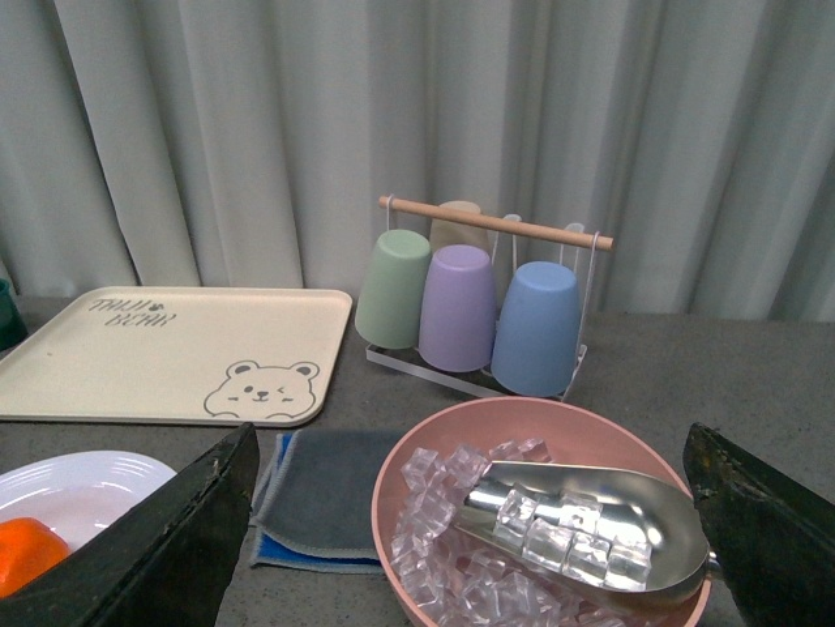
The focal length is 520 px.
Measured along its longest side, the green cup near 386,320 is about 4.8 in.
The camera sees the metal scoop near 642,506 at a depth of 12.2 in.
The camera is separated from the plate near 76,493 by 16.6 in.
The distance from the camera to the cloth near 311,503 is 16.7 in.
